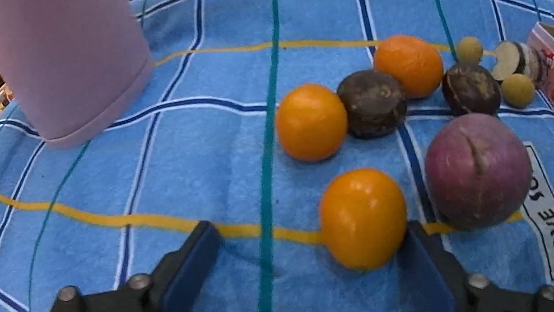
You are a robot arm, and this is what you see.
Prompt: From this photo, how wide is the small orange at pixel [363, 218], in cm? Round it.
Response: 3 centimetres.

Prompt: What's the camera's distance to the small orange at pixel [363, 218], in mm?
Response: 96 millimetres.

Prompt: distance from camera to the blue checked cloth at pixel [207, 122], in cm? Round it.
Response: 16 centimetres.

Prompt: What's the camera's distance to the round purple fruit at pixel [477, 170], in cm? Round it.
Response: 9 centimetres.

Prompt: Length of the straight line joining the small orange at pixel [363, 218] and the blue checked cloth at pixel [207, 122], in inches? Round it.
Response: 4 inches.

